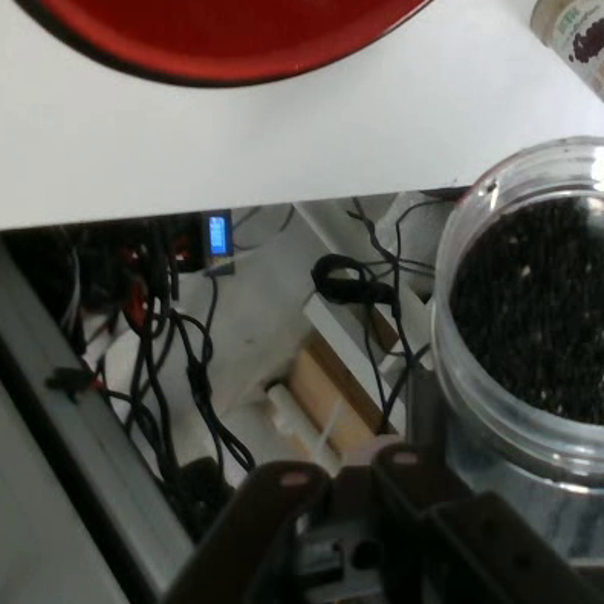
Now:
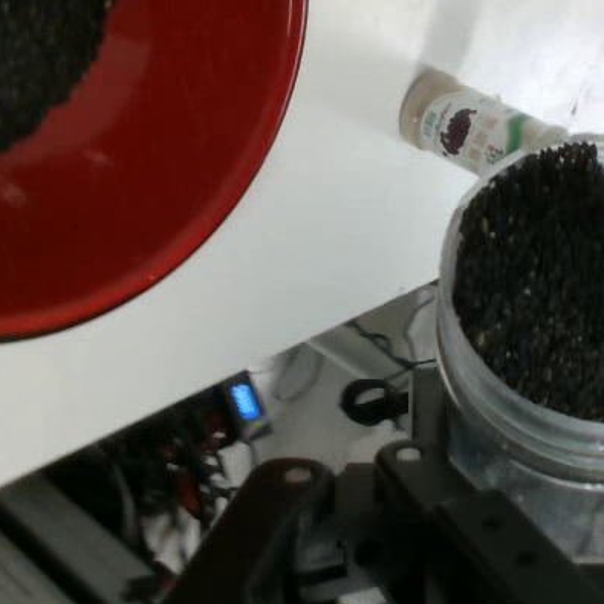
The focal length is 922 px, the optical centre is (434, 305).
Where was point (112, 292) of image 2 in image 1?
[248, 67]
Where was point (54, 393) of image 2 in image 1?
[103, 154]
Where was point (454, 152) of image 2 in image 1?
[583, 59]
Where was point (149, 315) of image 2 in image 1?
[225, 109]
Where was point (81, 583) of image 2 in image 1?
[9, 356]
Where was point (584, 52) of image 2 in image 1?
out of view
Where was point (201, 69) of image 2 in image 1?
out of view
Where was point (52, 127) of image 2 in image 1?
out of view
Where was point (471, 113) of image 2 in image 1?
out of view
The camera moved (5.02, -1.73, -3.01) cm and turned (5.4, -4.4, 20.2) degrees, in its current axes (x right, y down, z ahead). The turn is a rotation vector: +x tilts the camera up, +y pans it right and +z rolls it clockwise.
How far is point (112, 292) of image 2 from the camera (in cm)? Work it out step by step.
Match in image 1: (248, 67)
Lens distortion: small
Corrected for the turn = (248, 67) rotated by (-5.4, 4.4, -20.2) degrees = (268, 223)
Disparity in x = 268 - 112 = 156 px
Pixels from centre = 268 - 434 = -166 px
Depth = (focal length * move right - pixels from centre * move ahead) / disparity = (922 * 5.02 - (-166) * (-3.01)) / 156 = (4628.44 - 499.66) / 156 = 4128.78 / 156 = 26.5 cm
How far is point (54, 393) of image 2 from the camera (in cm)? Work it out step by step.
Match in image 1: (103, 154)
Lens distortion: small
Corrected for the turn = (103, 154) rotated by (-5.4, 4.4, -20.2) degrees = (165, 350)
Disparity in x = 165 - 54 = 111 px
Pixels from centre = 165 - 434 = -269 px
Depth = (focal length * move right - pixels from centre * move ahead) / disparity = (922 * 5.02 - (-269) * (-3.01)) / 111 = (4628.44 - 809.69) / 111 = 3818.75 / 111 = 34.4 cm
